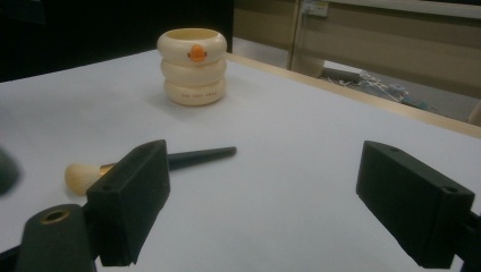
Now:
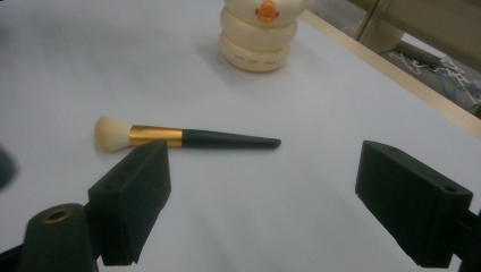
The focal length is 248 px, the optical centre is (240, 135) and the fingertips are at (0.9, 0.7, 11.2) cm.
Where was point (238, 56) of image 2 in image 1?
[183, 94]
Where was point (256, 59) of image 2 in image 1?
[200, 93]
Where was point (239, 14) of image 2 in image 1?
[175, 60]
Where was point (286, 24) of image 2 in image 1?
[216, 60]
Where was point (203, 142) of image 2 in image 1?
[169, 163]
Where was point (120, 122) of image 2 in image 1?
[89, 165]
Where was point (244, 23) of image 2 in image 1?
[181, 67]
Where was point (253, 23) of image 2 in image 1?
[188, 65]
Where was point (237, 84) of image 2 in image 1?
[188, 117]
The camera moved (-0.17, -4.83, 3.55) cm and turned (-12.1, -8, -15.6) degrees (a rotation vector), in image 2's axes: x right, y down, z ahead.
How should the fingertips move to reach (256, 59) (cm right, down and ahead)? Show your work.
Same point in image 1: (200, 93)
Lens distortion: small
Without the rotation = (200, 93) rotated by (12.1, 8, 15.6) degrees = (254, 32)
Parallax in y = 32 - 59 = -27 px
Pixels from centre = 32 - 135 = -103 px
Depth = (focal length × move down - pixels from centre × move ahead) / parallax = (248 × (-4.83) - (-103) × 3.55) / (-27) = (-1197.84 - (-365.65)) / (-27) = -832.19 / (-27) = 30.8 cm
Right of the camera ≈ 2.1 cm
Down from the camera ≈ -9.6 cm
From the fingertips = (right, down, depth) - fingertips = (2.1, -9.6, 30.8) - (0.9, 0.7, 11.2) = (1.2, -10.3, 19.6) cm
Would the fingertips close on that exact spot? no
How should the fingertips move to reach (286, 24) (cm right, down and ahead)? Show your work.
Same point in image 1: (216, 60)
Lens distortion: small
Without the rotation = (216, 60) rotated by (12.1, 8, 15.6) degrees = (280, -1)
Parallax in y = -1 - 24 = -25 px
Pixels from centre = -1 - 135 = -136 px
Depth = (focal length × move down - pixels from centre × move ahead) / parallax = (248 × (-4.83) - (-136) × 3.55) / (-25) = (-1197.84 - (-482.8)) / (-25) = -715.04 / (-25) = 28.6 cm
Right of the camera ≈ 5.4 cm
Down from the camera ≈ -13.0 cm
From the fingertips = (right, down, depth) - fingertips = (5.4, -13.0, 28.6) - (0.9, 0.7, 11.2) = (4.5, -13.7, 17.4) cm
Would the fingertips close on that exact spot? no
